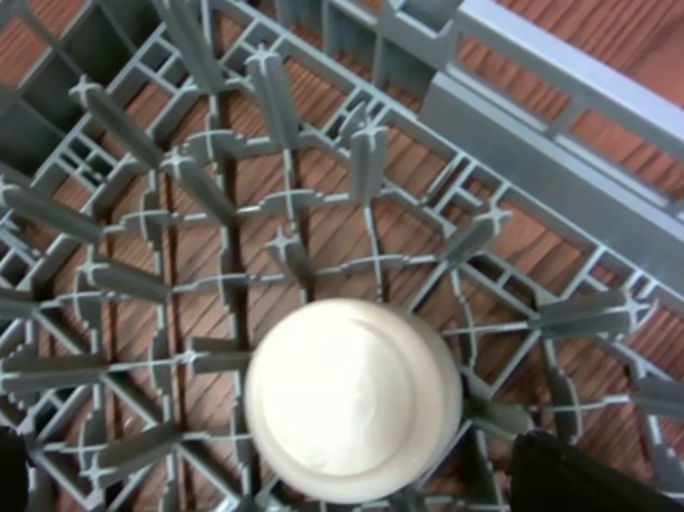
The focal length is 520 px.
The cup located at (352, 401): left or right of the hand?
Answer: right
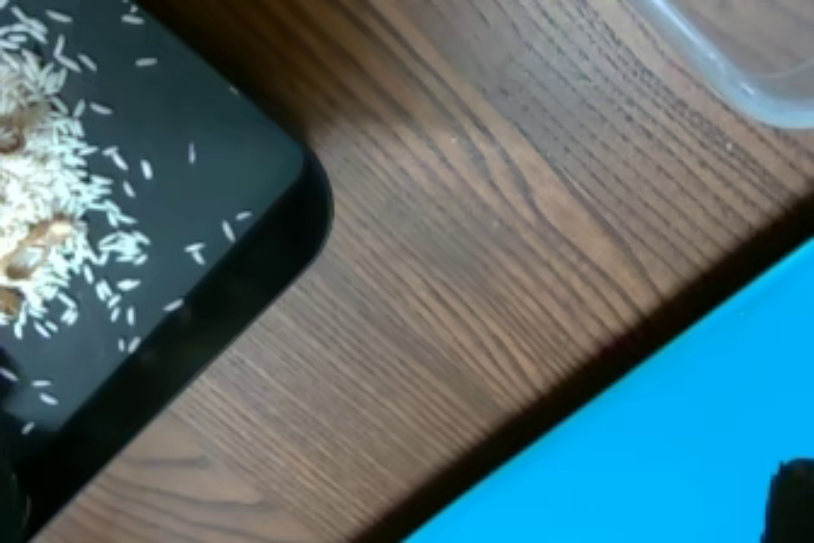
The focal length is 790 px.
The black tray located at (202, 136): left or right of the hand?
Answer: left
